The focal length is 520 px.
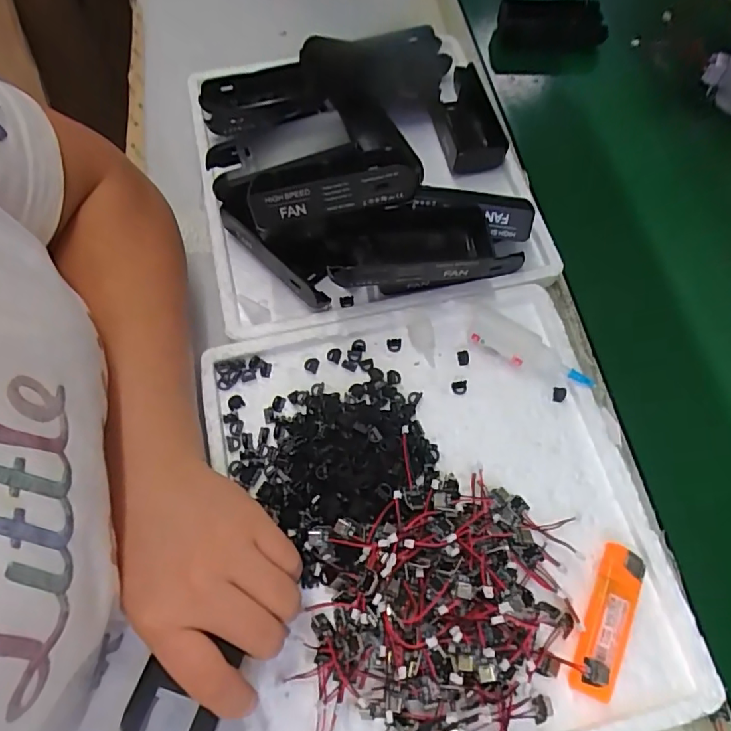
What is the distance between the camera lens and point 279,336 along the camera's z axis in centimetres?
36.0

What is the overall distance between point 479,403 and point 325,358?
110 mm

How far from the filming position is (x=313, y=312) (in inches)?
14.63

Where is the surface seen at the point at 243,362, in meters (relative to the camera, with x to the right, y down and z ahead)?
(-0.083, -0.002, 0.357)

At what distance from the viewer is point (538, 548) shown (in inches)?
12.28

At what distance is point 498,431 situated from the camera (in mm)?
345

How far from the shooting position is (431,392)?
35.3cm

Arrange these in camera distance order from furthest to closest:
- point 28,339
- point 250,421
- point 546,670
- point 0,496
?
point 250,421 > point 546,670 > point 28,339 > point 0,496

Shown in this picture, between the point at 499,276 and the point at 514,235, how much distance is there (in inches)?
1.23

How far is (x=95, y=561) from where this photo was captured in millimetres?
227

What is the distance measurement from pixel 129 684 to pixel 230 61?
654 mm

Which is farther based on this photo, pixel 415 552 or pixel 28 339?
pixel 415 552

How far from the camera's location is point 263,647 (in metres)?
0.252

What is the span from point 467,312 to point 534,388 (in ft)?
0.231

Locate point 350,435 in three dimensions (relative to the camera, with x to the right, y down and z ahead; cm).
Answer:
(-1.0, 4.4, 33.0)

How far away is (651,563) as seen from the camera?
1.014 feet

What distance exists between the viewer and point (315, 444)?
0.328m

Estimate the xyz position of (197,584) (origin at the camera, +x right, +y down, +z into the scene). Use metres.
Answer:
(-0.079, 0.103, 0.244)

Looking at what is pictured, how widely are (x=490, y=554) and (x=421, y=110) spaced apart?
345mm

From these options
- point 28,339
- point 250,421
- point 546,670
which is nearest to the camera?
point 28,339

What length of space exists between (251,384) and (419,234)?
6.09 inches

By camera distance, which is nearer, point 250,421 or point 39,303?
point 39,303

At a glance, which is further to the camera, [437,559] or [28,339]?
[437,559]
